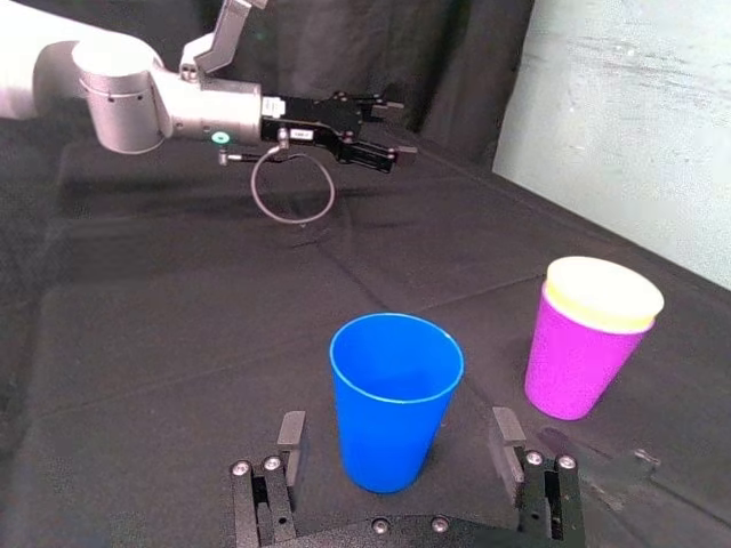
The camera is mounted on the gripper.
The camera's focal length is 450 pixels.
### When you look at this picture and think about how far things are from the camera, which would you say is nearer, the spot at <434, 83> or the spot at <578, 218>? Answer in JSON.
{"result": "spot at <578, 218>"}

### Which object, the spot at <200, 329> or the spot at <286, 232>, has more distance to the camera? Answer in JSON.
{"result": "spot at <286, 232>"}

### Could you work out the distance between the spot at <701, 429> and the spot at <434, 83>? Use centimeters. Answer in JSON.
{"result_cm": 78.0}

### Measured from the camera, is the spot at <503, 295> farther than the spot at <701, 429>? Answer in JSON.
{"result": true}

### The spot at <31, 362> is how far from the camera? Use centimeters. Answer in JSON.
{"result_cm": 30.1}

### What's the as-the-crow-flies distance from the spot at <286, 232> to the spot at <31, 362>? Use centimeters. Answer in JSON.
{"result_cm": 25.5}

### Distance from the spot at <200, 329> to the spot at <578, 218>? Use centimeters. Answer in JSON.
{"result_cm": 48.0}

